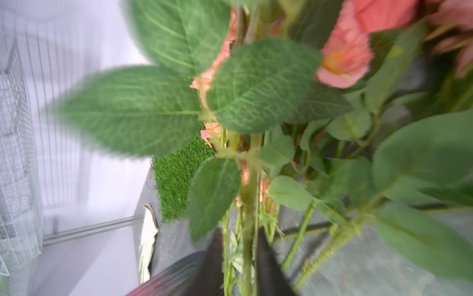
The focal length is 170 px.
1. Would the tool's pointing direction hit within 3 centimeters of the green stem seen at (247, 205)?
yes
